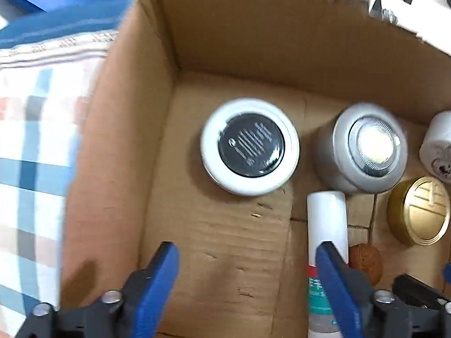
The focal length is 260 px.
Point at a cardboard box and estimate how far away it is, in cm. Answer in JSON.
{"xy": [143, 127], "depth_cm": 15.8}
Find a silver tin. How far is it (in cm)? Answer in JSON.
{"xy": [364, 148], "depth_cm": 16.1}
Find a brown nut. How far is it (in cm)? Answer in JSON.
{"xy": [365, 259], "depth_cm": 17.9}
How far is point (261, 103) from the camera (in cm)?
18.2
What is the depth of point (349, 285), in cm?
8.5
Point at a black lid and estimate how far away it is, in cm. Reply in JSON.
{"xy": [249, 158], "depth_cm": 17.6}
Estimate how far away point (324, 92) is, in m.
0.207
